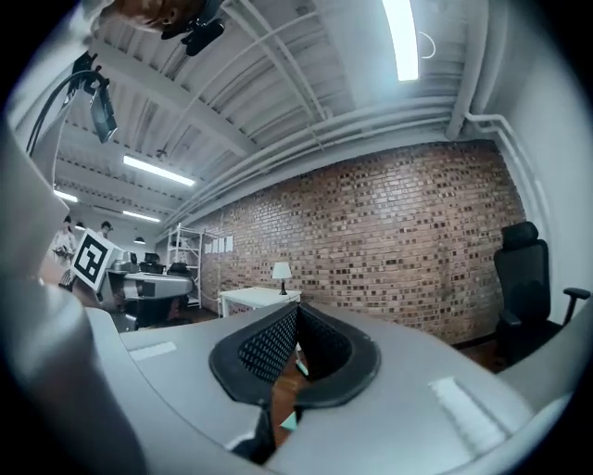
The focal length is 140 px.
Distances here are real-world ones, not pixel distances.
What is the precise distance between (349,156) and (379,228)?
102.0cm

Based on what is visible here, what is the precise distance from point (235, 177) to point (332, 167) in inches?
61.38

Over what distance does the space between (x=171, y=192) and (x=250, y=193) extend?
2686 millimetres

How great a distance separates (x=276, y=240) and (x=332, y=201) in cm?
92.9

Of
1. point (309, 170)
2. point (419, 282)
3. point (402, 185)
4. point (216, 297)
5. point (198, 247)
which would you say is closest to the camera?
point (419, 282)

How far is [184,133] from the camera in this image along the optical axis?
1474 mm

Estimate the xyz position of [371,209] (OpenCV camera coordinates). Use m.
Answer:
(0.795, -0.276, 1.437)

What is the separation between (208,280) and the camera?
2.70 m

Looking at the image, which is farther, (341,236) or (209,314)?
(209,314)

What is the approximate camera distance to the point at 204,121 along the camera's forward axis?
4.100ft

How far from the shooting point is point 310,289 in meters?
1.61

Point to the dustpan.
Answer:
(297, 365)

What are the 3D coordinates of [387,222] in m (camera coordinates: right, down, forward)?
(0.935, -0.126, 1.332)

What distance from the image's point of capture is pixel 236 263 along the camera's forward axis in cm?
231.4

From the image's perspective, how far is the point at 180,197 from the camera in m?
3.26

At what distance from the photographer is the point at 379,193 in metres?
1.41

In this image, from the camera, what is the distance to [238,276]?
2.24m

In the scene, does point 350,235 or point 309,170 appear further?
point 309,170
